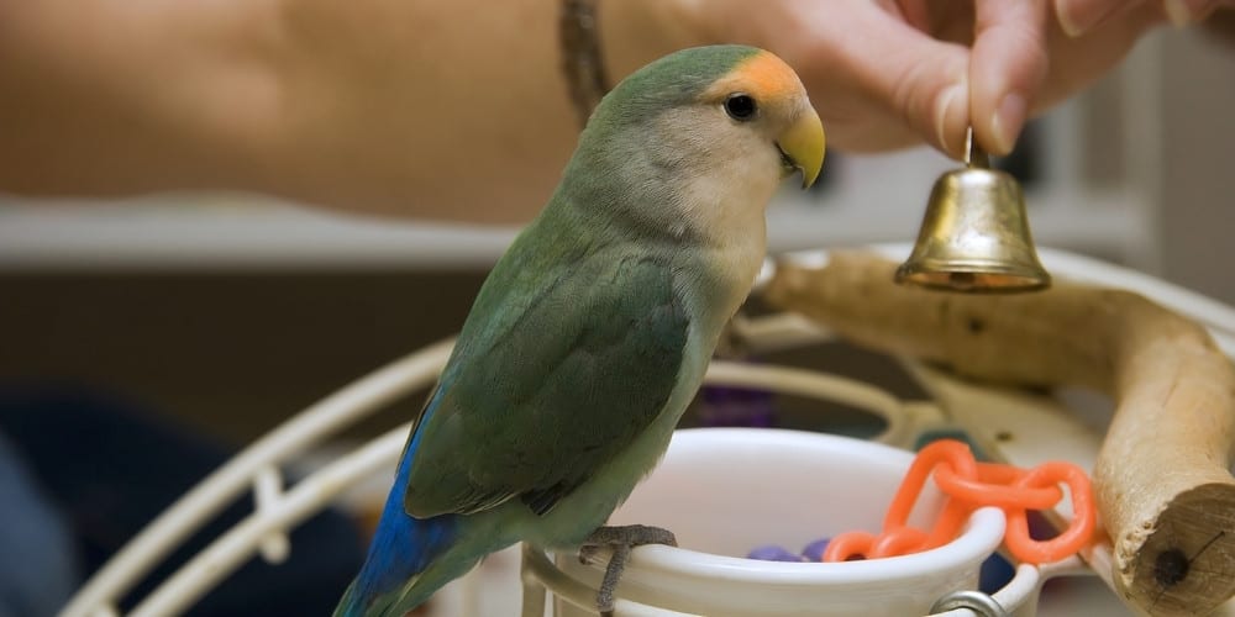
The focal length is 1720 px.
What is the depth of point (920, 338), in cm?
41.4
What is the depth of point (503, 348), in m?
0.311
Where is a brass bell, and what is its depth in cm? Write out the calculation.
Position in the image: (975, 233)
Edge pixels: (971, 128), (977, 291)
Apparent size = sqrt((977 - 971)**2 + (291 - 128)**2) = 163 px
Physical size ~ 3.2 cm
Distance = focal length * physical size / apparent size = 1720 * 3.2 / 163 = 33.8 cm
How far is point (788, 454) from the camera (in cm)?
33.1
